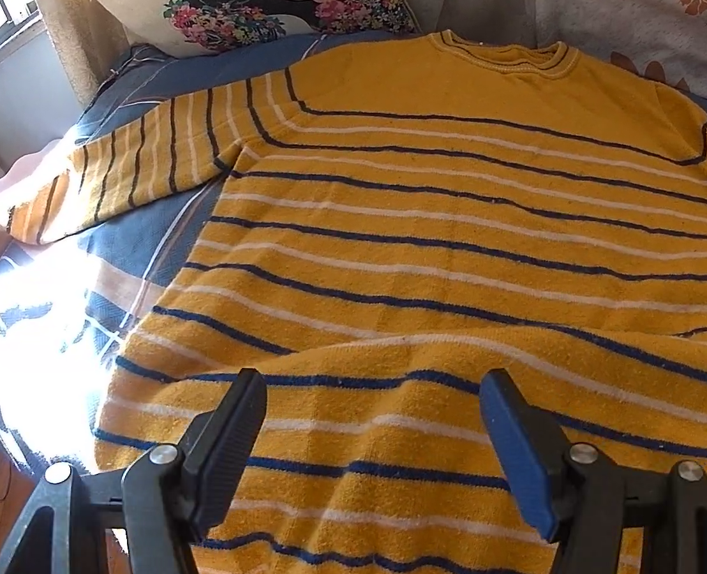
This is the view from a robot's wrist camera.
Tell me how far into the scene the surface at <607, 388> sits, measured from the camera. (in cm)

approx. 14.7 cm

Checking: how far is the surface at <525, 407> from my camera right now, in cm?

approx. 8.7 cm

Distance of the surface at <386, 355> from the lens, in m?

approx. 0.164 m

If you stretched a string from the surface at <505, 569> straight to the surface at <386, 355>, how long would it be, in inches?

approx. 4.2 in

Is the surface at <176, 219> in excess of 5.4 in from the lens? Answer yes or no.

yes

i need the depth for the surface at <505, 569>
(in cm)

approx. 11.8 cm

